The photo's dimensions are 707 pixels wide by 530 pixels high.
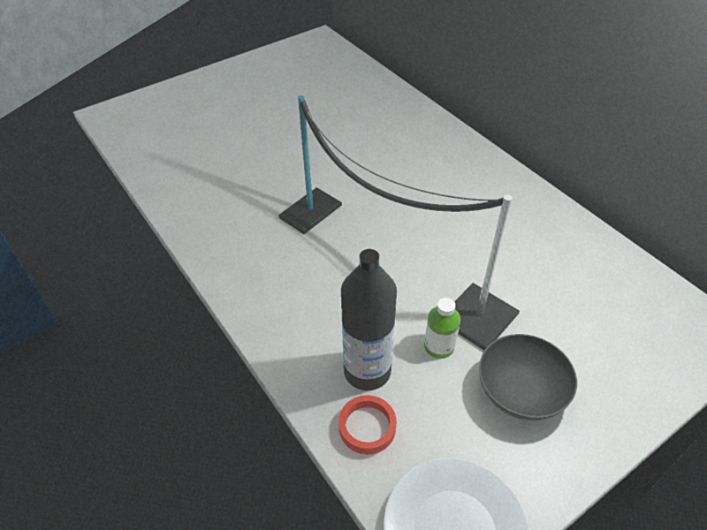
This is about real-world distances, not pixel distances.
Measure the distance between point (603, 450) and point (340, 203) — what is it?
2.448 ft

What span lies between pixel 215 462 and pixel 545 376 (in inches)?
44.10

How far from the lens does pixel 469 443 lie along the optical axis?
3.357 feet

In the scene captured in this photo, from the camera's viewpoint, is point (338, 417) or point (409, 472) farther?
point (338, 417)

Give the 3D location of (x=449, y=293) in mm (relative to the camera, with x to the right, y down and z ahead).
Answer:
(196, 59, 1239)

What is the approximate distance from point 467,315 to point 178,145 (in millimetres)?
880

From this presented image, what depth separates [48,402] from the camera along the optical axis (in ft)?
6.422

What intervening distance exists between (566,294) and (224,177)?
2.734 feet

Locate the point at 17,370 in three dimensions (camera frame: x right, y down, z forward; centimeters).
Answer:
(-112.8, 35.4, 203.7)

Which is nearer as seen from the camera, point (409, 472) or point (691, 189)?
point (409, 472)

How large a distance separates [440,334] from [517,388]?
17.0 centimetres

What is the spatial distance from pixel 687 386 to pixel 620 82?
602mm

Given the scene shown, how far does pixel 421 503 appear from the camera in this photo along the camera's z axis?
953mm

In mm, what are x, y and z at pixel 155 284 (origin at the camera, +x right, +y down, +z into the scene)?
(-745, 75, 2281)

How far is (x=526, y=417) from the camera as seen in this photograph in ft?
3.268

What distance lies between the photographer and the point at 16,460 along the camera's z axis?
182.8 cm

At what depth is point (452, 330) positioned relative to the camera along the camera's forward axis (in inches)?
42.20

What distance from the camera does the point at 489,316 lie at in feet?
3.874

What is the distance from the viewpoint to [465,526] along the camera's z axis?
931 millimetres

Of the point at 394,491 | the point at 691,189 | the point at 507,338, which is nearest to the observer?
the point at 394,491

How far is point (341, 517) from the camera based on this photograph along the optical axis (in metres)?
1.710

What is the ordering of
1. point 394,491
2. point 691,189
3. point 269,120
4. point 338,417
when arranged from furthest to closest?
point 269,120
point 691,189
point 338,417
point 394,491
